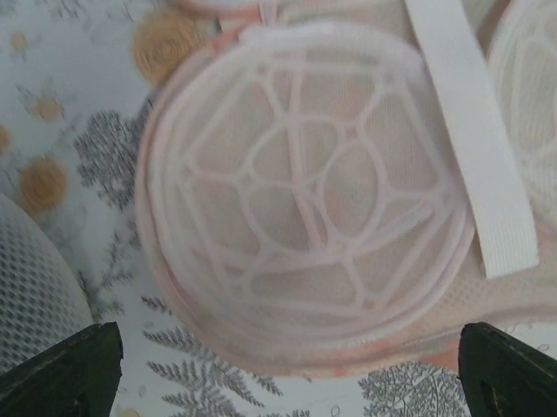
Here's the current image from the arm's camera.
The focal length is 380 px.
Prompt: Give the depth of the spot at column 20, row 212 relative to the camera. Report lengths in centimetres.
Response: It's roughly 18.6cm from the lens.

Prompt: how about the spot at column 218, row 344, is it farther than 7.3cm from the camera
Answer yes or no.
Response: Yes

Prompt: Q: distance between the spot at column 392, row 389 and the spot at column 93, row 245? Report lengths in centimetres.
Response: The distance is about 18.2cm.

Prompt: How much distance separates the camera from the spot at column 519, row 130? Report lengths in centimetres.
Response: Its depth is about 17.2cm.

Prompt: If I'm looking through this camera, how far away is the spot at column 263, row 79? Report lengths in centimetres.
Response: Depth: 18.5cm.

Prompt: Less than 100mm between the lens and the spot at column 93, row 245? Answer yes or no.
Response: No

